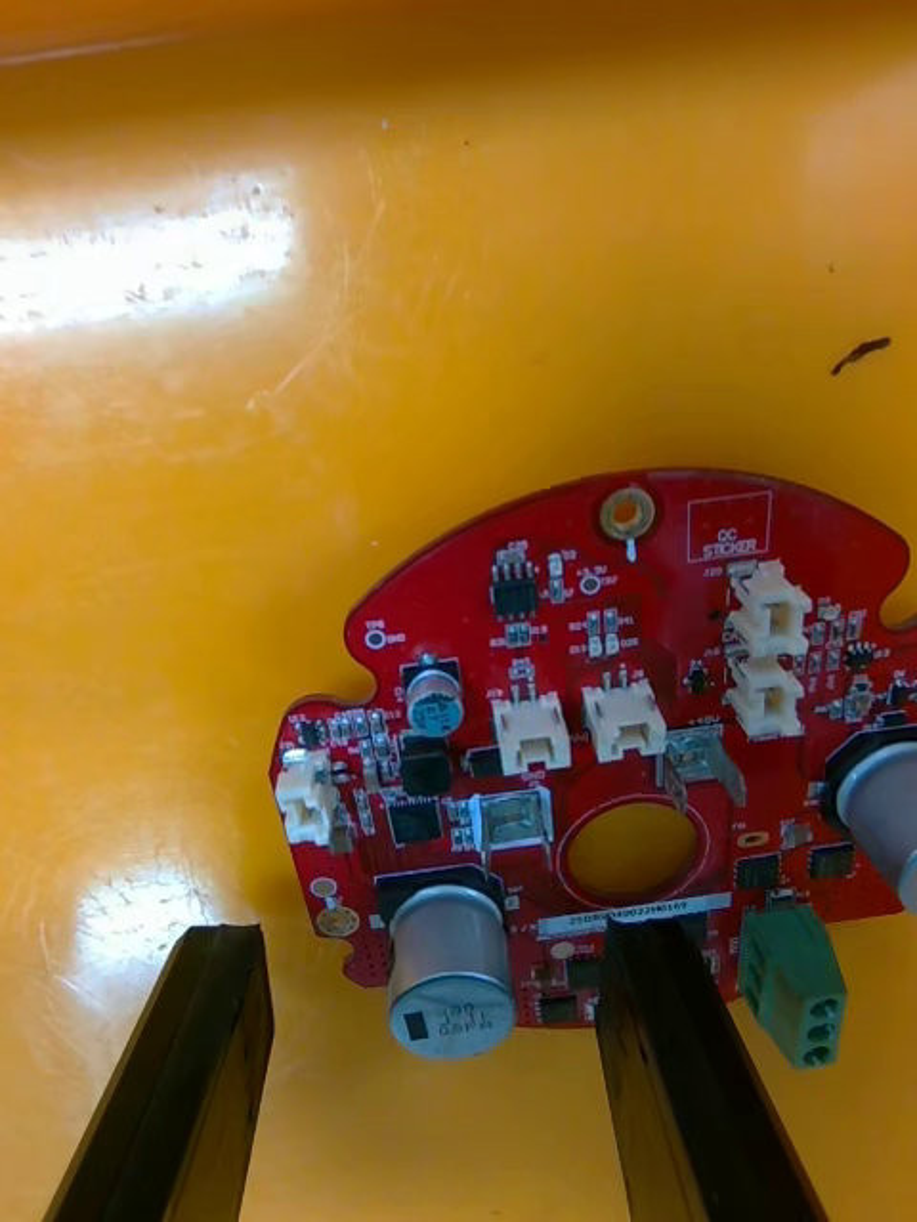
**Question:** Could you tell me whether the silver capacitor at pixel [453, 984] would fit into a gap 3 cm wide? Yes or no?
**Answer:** Yes.

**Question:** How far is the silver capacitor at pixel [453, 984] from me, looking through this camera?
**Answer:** 9.0 cm.

